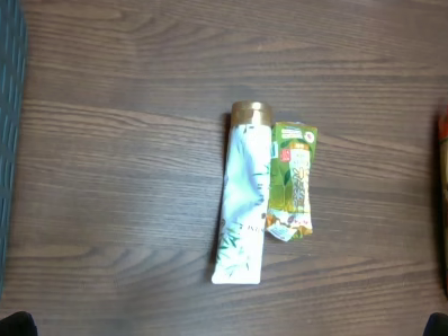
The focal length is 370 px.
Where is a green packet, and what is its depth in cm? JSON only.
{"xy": [293, 135], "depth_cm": 43.2}
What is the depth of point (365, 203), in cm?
49.4
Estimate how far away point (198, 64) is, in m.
0.458
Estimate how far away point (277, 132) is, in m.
0.431
